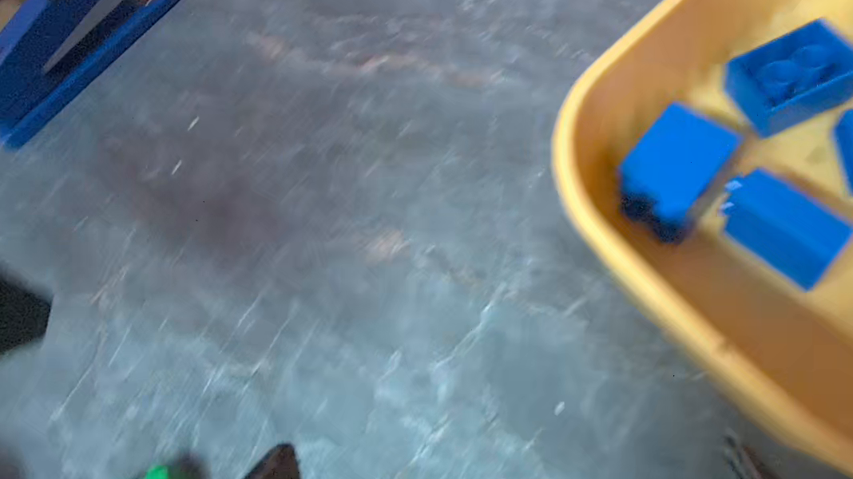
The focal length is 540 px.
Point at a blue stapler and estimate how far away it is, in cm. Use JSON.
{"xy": [45, 56], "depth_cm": 34.4}
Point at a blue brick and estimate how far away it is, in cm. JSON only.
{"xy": [780, 222], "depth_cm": 19.4}
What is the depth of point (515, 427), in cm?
21.0
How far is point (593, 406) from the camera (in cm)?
20.8
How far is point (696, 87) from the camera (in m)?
0.26
